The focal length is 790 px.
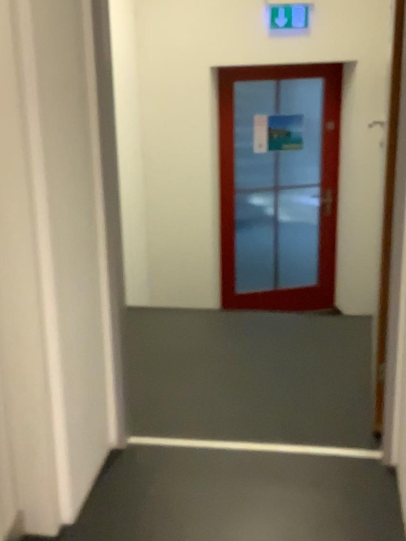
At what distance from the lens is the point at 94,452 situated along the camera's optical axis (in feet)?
8.91

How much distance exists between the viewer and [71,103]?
227 centimetres

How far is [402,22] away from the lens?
7.43 feet

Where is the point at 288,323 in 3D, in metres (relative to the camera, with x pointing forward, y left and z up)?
(3.91, -0.43, -0.26)

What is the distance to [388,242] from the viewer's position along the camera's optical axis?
2587mm

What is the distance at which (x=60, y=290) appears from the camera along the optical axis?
7.50 ft

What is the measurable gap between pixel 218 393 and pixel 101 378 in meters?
0.68

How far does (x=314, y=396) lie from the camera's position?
125 inches

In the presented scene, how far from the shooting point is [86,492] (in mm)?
2567

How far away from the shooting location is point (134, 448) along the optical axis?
2810mm

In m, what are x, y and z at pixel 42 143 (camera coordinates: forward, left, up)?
(2.13, 0.43, 0.34)

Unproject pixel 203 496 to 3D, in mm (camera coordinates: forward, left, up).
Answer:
(2548, -4, -724)

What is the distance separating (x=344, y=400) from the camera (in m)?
3.14
